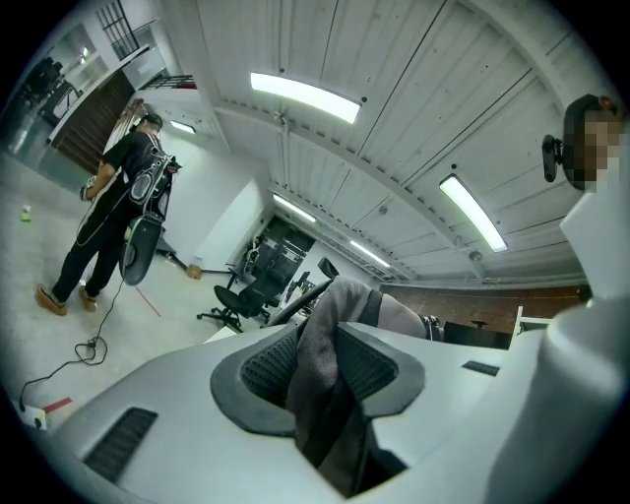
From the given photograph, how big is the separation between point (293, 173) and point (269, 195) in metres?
1.47

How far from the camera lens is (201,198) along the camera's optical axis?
2712 millimetres

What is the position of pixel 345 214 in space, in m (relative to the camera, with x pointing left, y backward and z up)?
(-0.688, -3.470, 0.903)

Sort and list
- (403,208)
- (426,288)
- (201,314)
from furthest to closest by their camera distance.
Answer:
(426,288) → (403,208) → (201,314)

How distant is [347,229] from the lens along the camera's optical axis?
12.846 feet

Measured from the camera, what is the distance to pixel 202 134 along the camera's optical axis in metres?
2.88

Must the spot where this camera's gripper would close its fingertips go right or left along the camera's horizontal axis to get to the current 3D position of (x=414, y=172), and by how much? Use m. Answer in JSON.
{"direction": "right", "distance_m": 1.251}

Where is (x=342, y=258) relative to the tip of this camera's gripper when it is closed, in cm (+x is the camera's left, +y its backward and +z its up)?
(-85.8, -483.1, -16.5)

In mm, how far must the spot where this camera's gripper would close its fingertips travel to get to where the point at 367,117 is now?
2033

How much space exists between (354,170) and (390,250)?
2603mm

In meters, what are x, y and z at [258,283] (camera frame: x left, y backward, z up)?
(0.908, -2.241, -0.507)

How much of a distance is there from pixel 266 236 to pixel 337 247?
94.21 inches

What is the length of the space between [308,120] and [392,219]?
2.19 metres

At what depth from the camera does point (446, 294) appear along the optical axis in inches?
106.41

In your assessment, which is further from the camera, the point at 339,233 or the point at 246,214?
the point at 339,233

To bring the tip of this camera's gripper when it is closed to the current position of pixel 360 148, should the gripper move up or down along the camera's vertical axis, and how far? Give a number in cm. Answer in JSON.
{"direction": "up", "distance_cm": 143.9}

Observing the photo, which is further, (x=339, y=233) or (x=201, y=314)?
(x=339, y=233)

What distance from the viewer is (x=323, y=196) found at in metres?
3.31

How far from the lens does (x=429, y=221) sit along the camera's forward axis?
6.110ft

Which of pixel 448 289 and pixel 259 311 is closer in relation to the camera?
pixel 259 311

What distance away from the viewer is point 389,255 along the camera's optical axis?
13.007ft

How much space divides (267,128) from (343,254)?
3930mm

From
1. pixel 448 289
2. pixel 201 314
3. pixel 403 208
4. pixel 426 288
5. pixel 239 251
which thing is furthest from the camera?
pixel 239 251

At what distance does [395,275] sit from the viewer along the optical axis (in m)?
4.36

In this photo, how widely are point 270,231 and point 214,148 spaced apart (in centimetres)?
299.9

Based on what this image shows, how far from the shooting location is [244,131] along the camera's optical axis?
2.37 m

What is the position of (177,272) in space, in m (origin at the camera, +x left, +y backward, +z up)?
(2.600, -2.205, -0.382)
